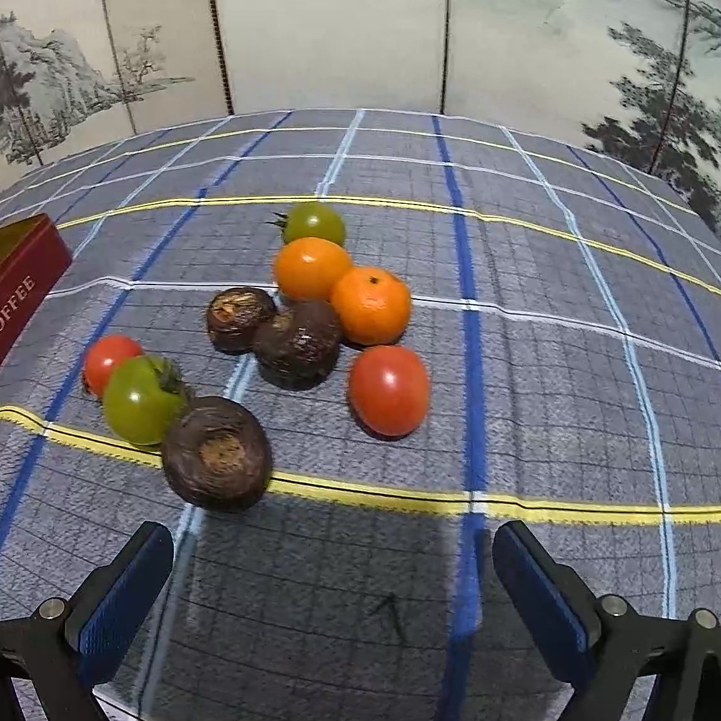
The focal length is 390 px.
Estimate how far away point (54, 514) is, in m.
0.139
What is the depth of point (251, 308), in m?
0.170
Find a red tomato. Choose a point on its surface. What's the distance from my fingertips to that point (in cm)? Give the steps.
Where the fingertips would meet: pixel (336, 519), depth ~ 12.9 cm
Red tomato: pixel (386, 382), depth ~ 13.7 cm
Ahead = object depth - fingertip depth = 13.7 - 12.9 = 0.8 cm
Right of the fingertips ~ 1.8 cm
Down from the fingertips ~ -4.8 cm
Total distance = sqrt(ahead**2 + right**2 + down**2) = sqrt(0.8**2 + 1.8**2 + (-4.8)**2) = 5.2 cm
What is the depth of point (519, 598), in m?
0.085
